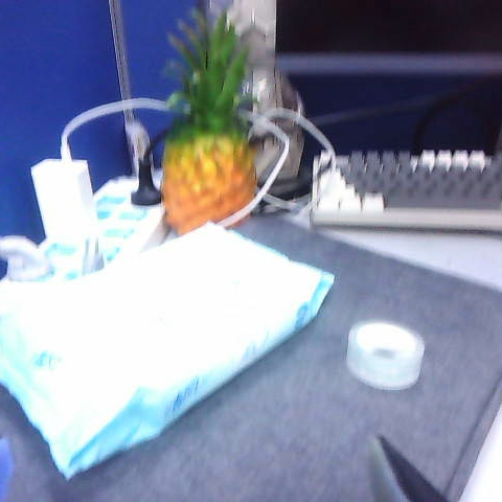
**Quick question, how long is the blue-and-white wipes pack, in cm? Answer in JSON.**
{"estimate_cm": 19.6}

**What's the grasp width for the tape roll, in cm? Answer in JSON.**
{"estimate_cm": 4.5}

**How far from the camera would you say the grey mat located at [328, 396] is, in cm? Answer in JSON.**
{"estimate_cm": 28.3}

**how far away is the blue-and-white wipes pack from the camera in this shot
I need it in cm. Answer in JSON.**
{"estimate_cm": 26.9}

